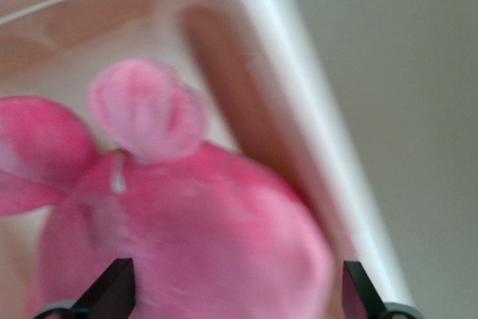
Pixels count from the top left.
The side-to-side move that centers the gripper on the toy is 0.8 cm left.
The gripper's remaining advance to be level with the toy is 0.5 cm.
